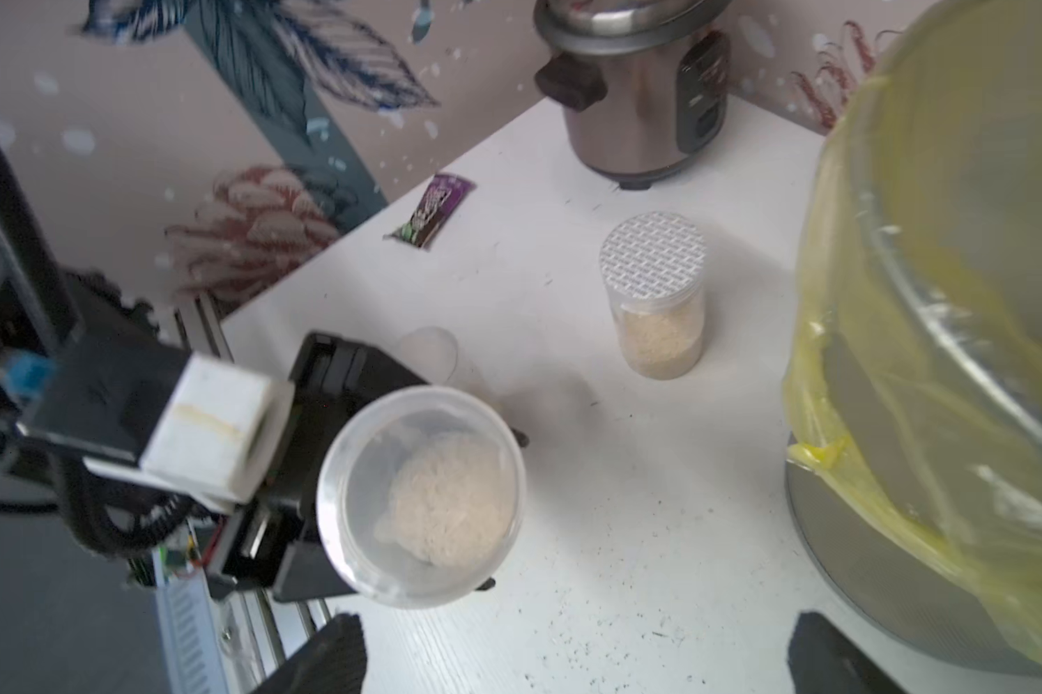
(1) Fingers open to 0.05 meters. Is the wider jar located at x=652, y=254 too wide for them? Yes or no?
Solution: yes
(2) From the camera's point of view, does the wider jar need to move closer or farther to get to the yellow bag located at x=996, y=309?
Solution: closer
(3) To place the yellow bag located at x=996, y=309 at the wider jar, which direction across the image would it travel, left or right?
Solution: left
